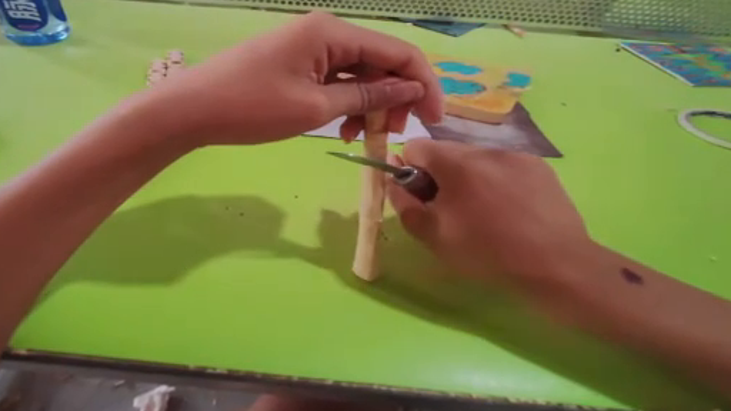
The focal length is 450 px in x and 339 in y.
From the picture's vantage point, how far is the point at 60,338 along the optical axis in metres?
0.26

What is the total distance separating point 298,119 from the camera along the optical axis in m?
0.17

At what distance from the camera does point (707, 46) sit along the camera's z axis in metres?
0.74

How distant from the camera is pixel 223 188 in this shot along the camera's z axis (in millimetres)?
329

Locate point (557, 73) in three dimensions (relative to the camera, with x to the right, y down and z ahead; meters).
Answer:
(0.238, -0.222, 0.573)

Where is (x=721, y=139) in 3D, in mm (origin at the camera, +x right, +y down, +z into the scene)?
(345, -94, 497)

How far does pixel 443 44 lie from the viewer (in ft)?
1.96

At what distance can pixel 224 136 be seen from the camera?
17.2 cm

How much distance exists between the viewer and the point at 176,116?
16.2cm

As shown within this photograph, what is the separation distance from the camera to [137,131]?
161 millimetres

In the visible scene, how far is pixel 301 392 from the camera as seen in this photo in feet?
0.79

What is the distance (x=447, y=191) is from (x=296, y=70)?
108mm

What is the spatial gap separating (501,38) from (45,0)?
1.995 ft

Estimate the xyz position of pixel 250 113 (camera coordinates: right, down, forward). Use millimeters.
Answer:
(-44, -47, 167)
